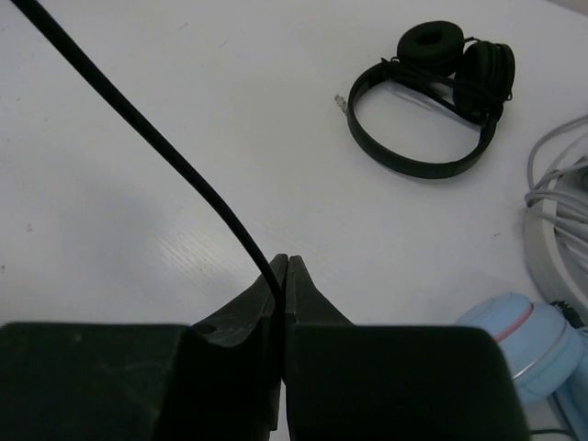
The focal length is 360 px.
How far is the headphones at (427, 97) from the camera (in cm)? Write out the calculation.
Physical span ≈ 14.2 cm
Edge pixels: (367, 70), (495, 128)
Span in pixels = √((495 − 367)² + (128 − 70)²) = 141 px
Depth = focal length × physical span ÷ span in pixels = 360 × 14.2 ÷ 141 = 36.3 cm
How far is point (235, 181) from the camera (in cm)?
35.5
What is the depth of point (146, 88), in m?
0.410
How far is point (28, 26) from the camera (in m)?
0.458
